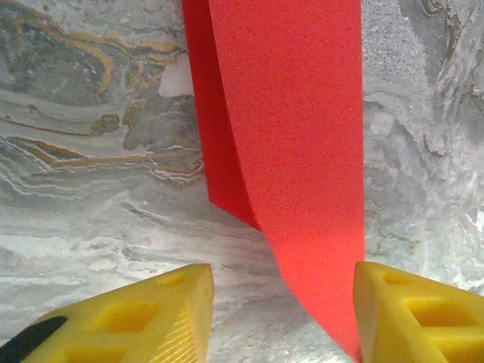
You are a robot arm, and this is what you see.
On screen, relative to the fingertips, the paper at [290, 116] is higher.
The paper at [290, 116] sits 8.5 centimeters from the gripper's fingertips.
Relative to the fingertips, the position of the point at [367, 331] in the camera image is lower.
